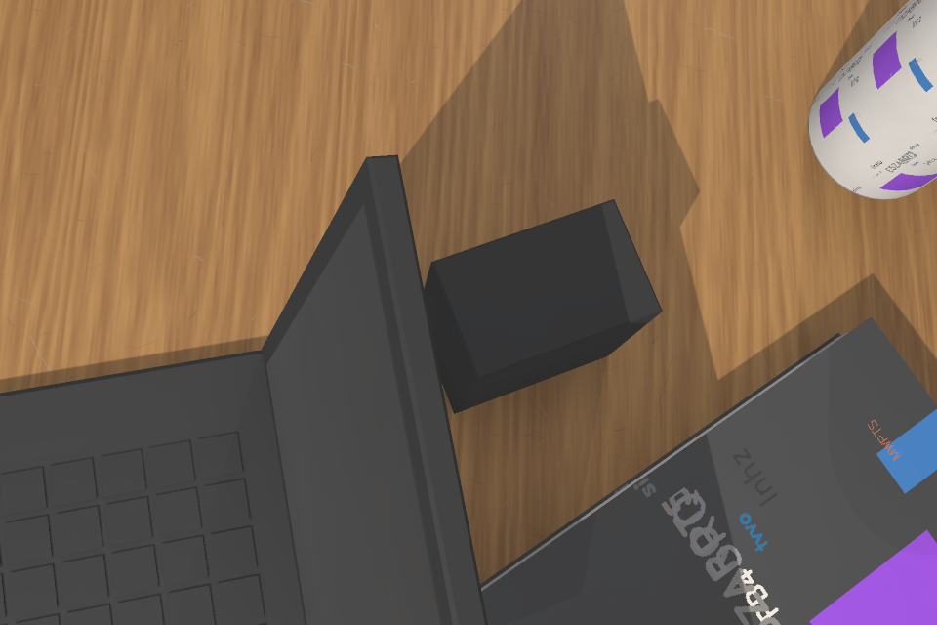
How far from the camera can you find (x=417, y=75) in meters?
0.49

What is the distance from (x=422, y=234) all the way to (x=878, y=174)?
20.5cm

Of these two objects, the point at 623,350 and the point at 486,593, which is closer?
the point at 486,593

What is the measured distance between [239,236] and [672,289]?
19.4cm

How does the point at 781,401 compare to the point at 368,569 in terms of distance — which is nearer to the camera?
the point at 368,569

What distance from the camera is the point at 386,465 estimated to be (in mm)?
268

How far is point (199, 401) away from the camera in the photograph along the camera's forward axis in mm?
430

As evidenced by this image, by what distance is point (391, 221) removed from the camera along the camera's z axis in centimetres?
25.1

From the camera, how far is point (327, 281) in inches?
12.09

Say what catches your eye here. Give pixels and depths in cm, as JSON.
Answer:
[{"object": "box", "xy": [536, 304], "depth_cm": 37.8}]

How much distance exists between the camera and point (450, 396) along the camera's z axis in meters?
0.44

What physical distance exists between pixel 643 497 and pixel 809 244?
15.3 cm

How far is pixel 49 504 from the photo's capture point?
414mm

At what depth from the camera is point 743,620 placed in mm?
413

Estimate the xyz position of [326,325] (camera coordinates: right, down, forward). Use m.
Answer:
(-0.042, 0.004, 0.315)

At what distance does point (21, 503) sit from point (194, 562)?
0.232 ft

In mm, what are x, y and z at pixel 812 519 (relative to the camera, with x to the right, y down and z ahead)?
(139, 83, 426)

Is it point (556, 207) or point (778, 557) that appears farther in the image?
point (556, 207)
